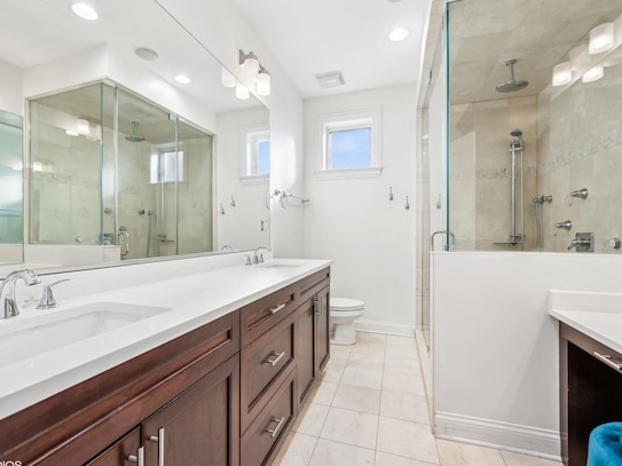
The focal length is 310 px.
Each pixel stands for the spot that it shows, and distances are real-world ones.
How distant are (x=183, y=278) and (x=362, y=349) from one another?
1919mm

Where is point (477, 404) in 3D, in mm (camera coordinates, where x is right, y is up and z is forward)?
(858, -893, 1661)

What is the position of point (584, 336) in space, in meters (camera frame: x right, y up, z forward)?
(1.13, -0.43, 1.34)

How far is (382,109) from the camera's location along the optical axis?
3234 mm

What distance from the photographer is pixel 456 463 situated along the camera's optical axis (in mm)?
1502

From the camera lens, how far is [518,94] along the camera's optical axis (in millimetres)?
2557

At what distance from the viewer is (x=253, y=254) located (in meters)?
2.32

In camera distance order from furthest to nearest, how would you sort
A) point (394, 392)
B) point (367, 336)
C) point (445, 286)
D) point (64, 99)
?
1. point (367, 336)
2. point (394, 392)
3. point (445, 286)
4. point (64, 99)

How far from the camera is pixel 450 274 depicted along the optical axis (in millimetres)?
1691

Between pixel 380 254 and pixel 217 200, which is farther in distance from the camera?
pixel 380 254

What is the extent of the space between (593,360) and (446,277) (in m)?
0.69

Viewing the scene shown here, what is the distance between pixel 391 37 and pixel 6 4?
2.37 metres

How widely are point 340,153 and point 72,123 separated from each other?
271 centimetres

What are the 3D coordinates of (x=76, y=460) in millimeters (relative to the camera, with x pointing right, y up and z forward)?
(-410, -396, 521)

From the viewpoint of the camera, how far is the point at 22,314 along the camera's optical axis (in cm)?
82

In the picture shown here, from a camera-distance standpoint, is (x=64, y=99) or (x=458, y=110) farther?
(x=458, y=110)

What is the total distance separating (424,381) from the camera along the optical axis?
2235 mm

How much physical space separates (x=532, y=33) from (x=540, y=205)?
47.2 inches

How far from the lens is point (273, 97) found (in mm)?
2662

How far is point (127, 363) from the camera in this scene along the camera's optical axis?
0.63m

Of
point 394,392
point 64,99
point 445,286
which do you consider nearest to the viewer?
point 64,99

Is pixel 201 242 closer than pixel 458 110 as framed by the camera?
Yes

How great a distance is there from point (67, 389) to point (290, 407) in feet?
4.19
